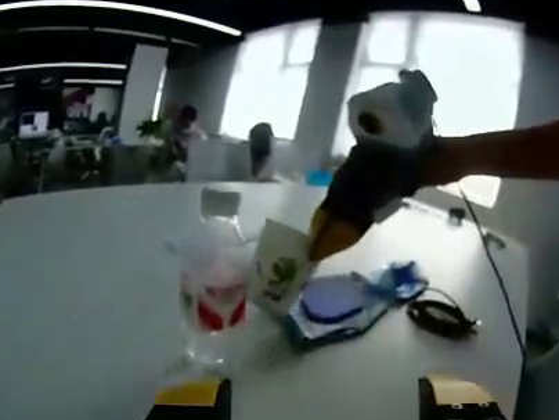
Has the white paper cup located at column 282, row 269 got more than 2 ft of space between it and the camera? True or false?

False

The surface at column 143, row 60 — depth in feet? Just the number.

15.4

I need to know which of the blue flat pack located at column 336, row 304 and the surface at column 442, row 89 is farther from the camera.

surface at column 442, row 89

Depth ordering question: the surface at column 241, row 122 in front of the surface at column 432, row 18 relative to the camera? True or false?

False

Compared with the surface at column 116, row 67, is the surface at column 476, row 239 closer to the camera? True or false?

True

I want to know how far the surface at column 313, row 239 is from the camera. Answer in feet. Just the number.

0.9

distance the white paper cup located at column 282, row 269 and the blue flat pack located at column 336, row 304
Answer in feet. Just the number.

0.6

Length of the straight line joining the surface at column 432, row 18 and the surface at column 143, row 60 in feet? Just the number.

15.9

